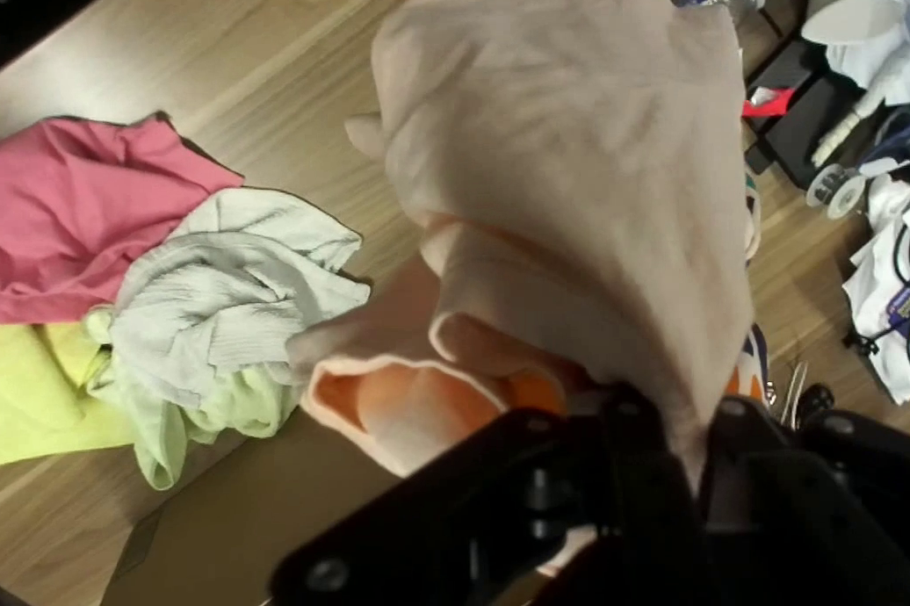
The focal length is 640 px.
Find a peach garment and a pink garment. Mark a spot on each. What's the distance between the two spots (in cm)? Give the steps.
Peach garment: pixel (464, 335), depth ≈ 15.4 cm
Pink garment: pixel (81, 190), depth ≈ 54.2 cm
Offset across the image ≈ 37.3 cm
Depth offset = 54.2 − 15.4 = 38.8 cm
Straight-line distance = √(offset across the image² + depth offset²) = √(37.3² + 38.8²) = 53.8 cm
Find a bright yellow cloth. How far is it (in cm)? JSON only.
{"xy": [30, 414], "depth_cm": 58.2}
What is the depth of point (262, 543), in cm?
53.5
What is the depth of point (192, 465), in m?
0.686
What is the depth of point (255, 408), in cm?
62.7
